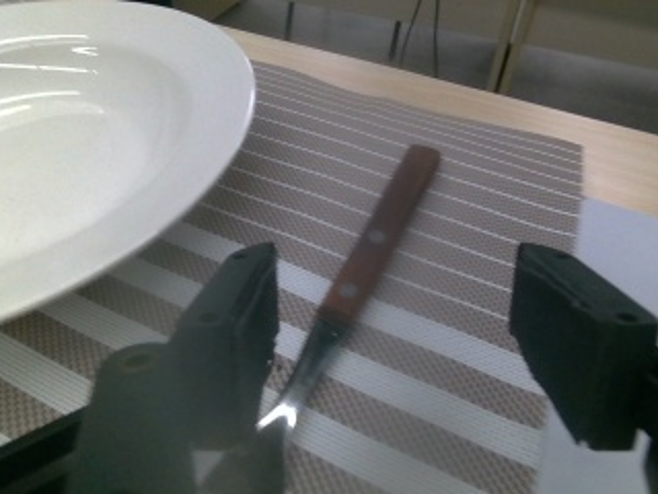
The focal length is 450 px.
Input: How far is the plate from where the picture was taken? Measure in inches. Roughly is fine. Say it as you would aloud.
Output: Nine inches
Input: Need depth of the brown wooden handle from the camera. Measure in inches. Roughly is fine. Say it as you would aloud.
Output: Six inches
